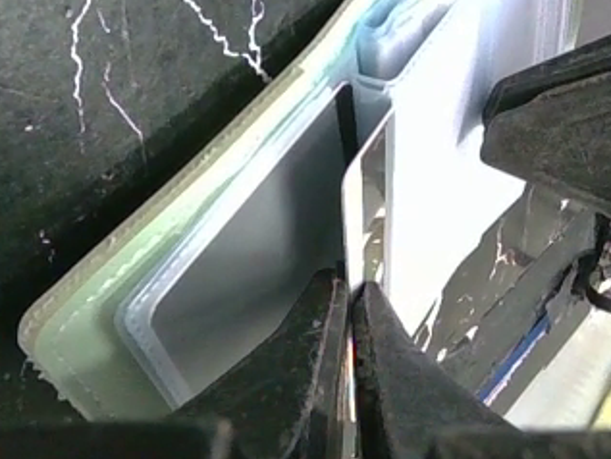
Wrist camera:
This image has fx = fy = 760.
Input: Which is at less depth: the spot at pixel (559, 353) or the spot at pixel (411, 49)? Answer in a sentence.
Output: Comparing the spot at pixel (559, 353) with the spot at pixel (411, 49), the nearer to the camera is the spot at pixel (411, 49).
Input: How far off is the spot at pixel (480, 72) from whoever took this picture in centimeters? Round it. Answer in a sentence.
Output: From where the picture was taken, the spot at pixel (480, 72) is about 16 centimetres away.
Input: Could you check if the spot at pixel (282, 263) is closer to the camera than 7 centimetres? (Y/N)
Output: N.
